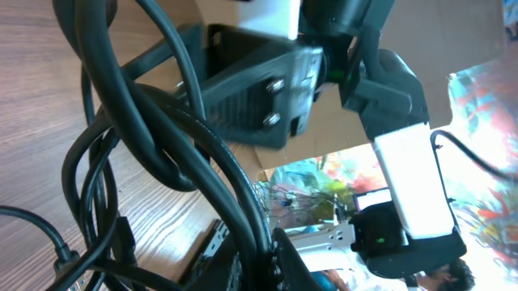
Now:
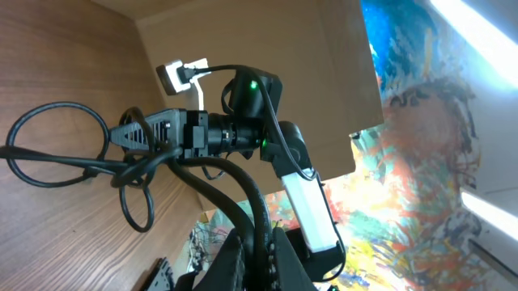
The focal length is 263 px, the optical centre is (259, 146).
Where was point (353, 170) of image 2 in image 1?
[448, 122]
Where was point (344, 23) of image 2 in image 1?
out of view
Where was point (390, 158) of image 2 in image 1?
[486, 109]
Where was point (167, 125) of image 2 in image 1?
moved
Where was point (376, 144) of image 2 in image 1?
[468, 92]
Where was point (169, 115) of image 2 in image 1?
moved
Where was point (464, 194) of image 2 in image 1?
out of view
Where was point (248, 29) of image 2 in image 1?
out of view
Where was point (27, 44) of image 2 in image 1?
out of view
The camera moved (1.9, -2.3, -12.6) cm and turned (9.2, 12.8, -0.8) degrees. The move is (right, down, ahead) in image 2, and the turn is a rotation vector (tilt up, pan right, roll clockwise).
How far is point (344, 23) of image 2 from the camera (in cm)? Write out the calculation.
In image 1: out of view, so can't triangulate
Estimated depth: about 91.5 cm
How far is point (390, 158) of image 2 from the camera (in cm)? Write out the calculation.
In image 1: (486, 109)
Lens distortion: small
Corrected for the turn = (486, 109) rotated by (-9.2, -12.8, 0.8) degrees = (398, 156)
Shift in x = 398 - 390 = 8 px, too small to triangulate
Estimated depth: about 249.5 cm
